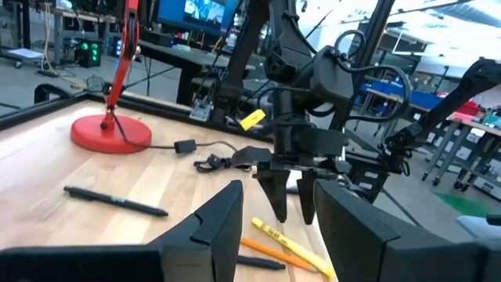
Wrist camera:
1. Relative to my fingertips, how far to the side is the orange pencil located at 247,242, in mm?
left: 18 mm
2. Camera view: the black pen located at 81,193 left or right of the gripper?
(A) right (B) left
(B)
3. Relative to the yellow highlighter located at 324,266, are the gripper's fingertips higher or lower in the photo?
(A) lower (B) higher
(B)
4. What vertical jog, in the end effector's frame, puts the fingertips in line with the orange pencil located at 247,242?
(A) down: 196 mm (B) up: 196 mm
(A)
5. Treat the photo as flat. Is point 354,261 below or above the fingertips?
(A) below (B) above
(A)
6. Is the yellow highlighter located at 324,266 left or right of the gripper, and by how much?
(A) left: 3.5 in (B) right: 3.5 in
(B)
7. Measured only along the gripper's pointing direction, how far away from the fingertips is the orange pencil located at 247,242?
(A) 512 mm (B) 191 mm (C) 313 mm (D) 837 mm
(B)
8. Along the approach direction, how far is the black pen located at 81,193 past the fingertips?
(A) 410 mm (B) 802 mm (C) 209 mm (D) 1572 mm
(C)
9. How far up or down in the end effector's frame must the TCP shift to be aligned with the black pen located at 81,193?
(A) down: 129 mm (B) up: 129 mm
(A)
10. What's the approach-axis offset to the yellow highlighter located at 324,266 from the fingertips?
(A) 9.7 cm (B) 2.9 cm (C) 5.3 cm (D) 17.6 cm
(D)
